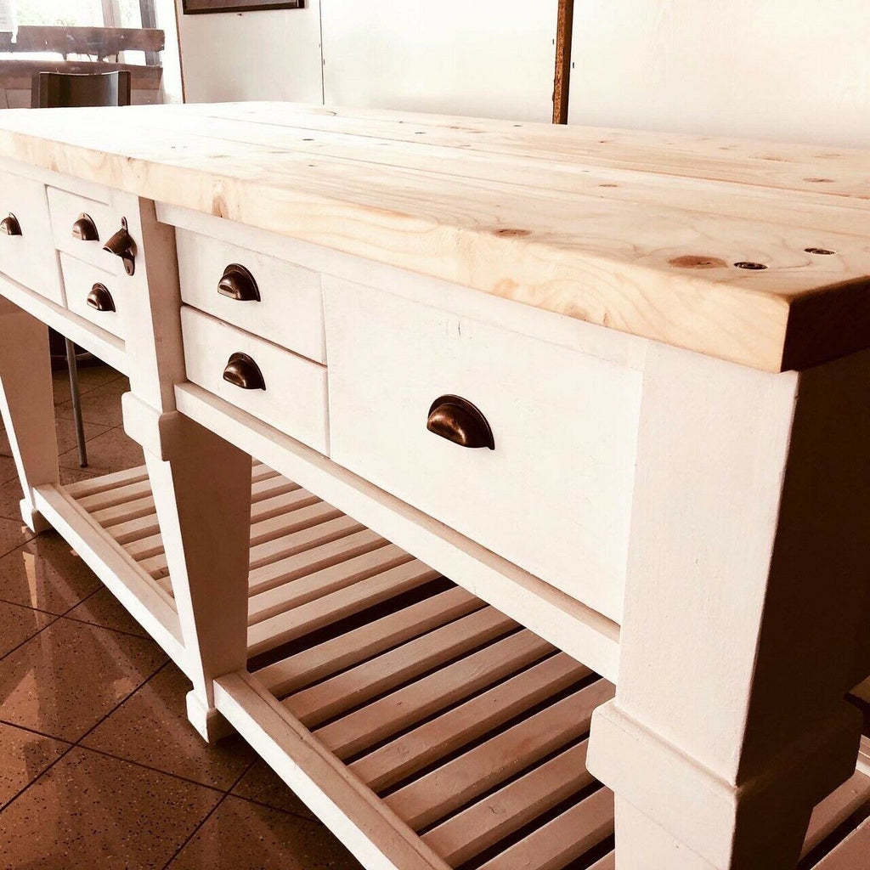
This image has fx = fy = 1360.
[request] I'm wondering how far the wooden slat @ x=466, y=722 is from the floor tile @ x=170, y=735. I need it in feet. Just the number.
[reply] 1.5
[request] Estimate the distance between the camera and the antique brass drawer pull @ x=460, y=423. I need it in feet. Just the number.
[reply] 4.3
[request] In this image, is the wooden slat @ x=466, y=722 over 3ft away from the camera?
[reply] Yes
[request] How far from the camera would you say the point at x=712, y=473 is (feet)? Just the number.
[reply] 3.6
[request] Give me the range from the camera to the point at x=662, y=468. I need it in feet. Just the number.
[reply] 3.7
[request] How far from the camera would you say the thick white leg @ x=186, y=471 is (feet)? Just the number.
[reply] 6.2
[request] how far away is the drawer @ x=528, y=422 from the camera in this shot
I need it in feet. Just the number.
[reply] 4.1
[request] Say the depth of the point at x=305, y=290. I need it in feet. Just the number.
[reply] 4.9
